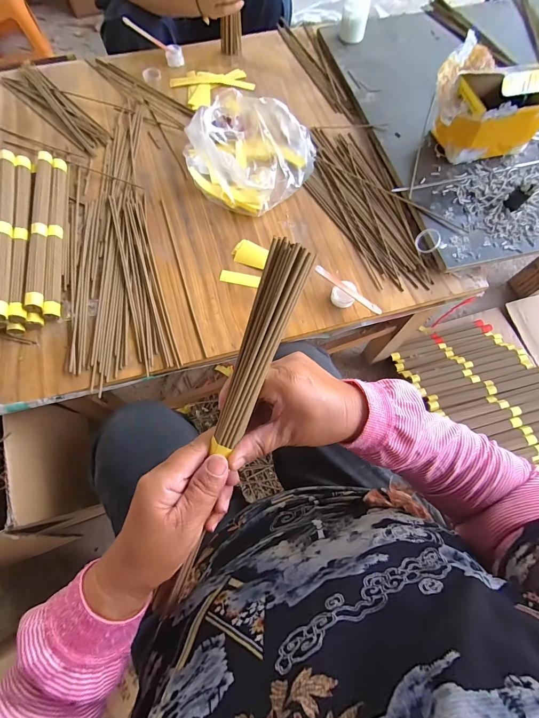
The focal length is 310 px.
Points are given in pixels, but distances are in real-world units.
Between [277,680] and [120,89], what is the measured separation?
37.36 inches

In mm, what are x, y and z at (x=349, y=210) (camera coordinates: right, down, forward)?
(141, -262, 554)

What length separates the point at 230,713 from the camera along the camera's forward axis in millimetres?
166

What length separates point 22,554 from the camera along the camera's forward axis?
0.48 meters

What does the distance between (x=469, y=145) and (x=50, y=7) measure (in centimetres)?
211.2

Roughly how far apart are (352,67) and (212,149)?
0.44 m

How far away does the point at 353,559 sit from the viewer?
8.95 inches

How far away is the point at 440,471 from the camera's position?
0.27 metres

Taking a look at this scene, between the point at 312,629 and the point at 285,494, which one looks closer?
the point at 312,629

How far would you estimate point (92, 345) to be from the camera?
1.512 ft

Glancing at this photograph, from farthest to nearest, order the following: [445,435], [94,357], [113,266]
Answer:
1. [113,266]
2. [94,357]
3. [445,435]

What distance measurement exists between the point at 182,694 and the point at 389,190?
2.262ft

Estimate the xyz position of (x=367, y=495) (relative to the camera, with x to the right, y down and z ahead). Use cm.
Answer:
(11.6, 16.1, 36.9)

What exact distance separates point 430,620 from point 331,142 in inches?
28.38

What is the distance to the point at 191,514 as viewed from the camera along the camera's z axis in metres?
0.21

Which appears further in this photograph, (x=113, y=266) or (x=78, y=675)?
(x=113, y=266)

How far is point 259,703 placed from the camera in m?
0.17

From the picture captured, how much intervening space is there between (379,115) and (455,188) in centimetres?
22.7

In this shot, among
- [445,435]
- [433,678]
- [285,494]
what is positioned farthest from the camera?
[285,494]

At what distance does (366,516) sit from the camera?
27.5 cm

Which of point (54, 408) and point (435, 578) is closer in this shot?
point (435, 578)

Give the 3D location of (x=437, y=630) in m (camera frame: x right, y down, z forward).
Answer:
(0.090, 0.145, 0.167)

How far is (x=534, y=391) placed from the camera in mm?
750
